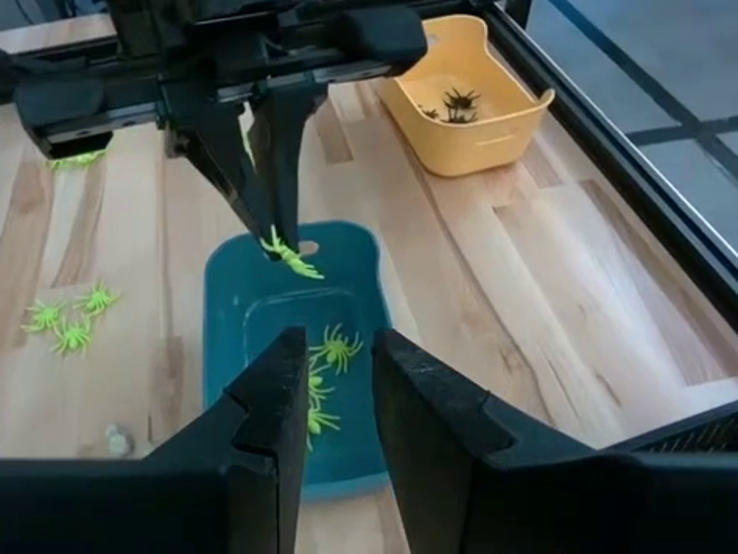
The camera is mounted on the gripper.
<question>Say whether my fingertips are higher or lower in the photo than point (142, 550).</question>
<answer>higher</answer>
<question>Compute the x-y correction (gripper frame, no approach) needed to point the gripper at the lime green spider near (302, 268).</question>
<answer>left 1.0 cm / down 3.0 cm</answer>
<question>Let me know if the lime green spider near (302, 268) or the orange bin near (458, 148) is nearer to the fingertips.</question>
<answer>lime green spider</answer>
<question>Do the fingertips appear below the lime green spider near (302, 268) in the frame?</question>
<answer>yes</answer>
